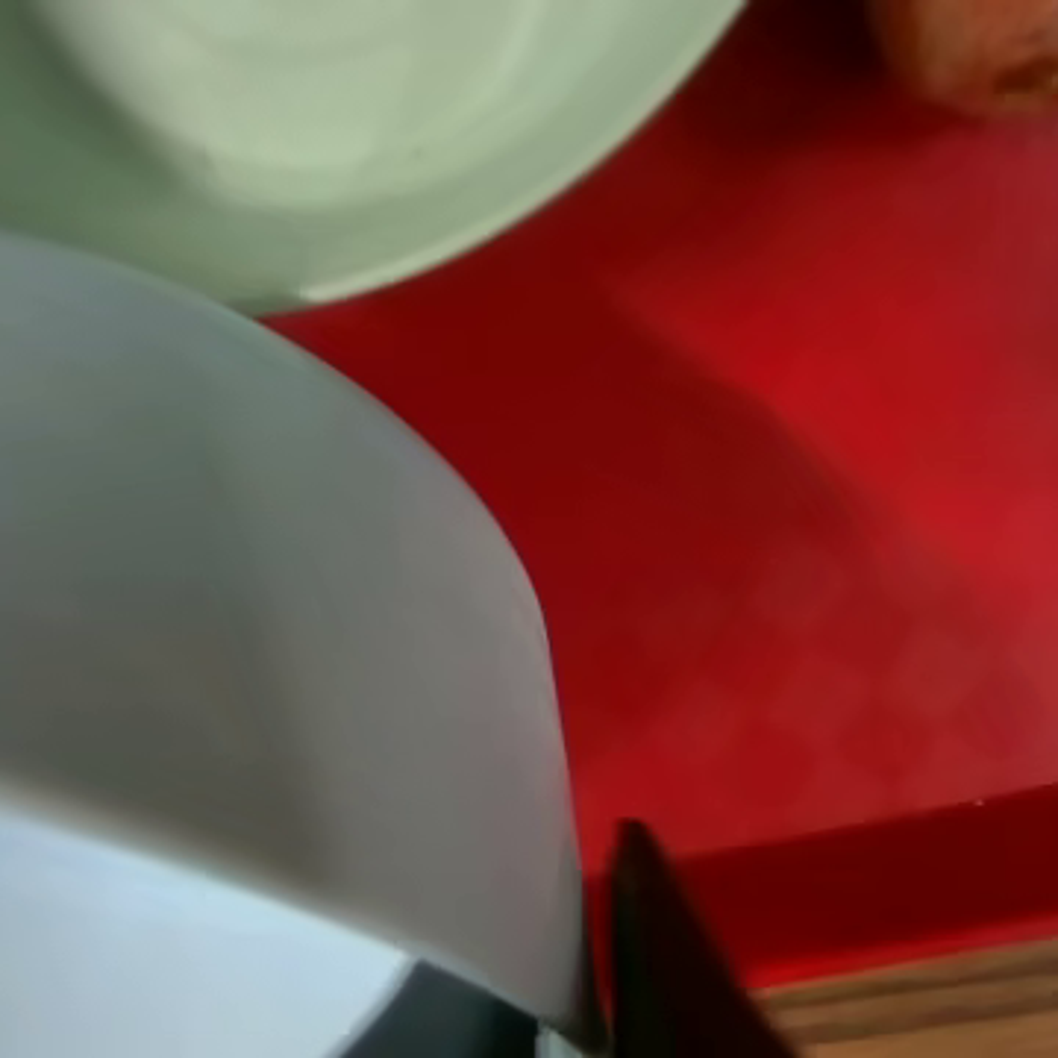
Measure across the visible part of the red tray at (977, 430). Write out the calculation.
True size ≈ 12.0 cm
Edge pixels: (899, 104), (899, 956)
Apparent size = 956 - 104 = 852 px
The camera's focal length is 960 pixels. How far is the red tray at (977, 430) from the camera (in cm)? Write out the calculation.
Depth = focal length × true size / apparent size = 960 × 12.0 / 852 = 13.5 cm
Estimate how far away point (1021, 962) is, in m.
0.16
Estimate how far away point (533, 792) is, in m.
0.08
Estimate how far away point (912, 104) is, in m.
0.12
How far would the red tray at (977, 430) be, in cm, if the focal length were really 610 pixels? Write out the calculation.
Depth = focal length × true size / apparent size = 610 × 12.0 / 852 = 8.6 cm
